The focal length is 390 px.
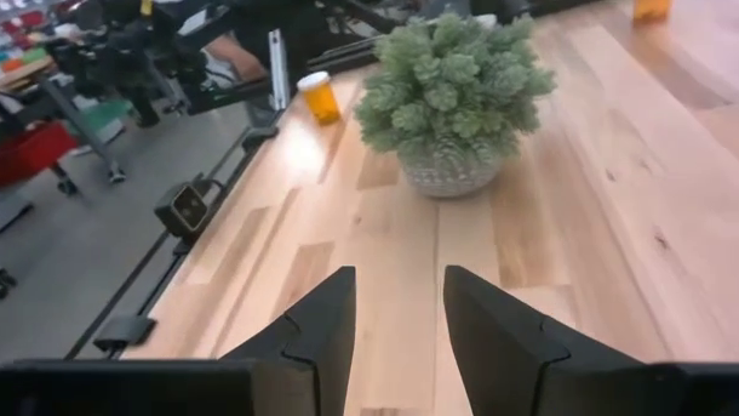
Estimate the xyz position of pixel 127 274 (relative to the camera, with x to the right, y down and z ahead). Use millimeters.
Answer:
(-1268, 350, 2024)

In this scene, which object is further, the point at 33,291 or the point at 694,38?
the point at 33,291

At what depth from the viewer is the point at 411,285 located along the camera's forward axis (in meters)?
0.297

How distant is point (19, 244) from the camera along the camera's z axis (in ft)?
9.138

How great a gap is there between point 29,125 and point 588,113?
3708 millimetres

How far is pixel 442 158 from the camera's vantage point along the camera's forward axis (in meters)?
0.289

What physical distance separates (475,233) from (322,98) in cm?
34.1

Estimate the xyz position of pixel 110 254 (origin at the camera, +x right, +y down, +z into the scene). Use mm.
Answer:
(-1514, 270, 2258)

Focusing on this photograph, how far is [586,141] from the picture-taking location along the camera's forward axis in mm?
363

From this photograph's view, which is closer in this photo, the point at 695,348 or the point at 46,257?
the point at 695,348

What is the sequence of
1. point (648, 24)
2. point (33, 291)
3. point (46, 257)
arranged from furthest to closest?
point (46, 257)
point (33, 291)
point (648, 24)

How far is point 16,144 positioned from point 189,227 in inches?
126.78

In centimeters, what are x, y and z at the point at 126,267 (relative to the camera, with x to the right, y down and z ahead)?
(-131.1, 32.1, 208.4)

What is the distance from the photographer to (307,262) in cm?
35.7

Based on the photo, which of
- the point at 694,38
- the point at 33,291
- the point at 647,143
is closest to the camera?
the point at 647,143

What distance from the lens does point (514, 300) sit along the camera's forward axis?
0.082m

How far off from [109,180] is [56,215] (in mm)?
465

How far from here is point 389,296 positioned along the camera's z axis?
0.970ft

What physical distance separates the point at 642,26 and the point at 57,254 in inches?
122.89

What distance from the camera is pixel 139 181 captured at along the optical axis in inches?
119.10

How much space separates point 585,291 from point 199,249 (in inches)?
14.80

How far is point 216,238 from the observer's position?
43.9 cm

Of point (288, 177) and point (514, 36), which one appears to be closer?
point (514, 36)
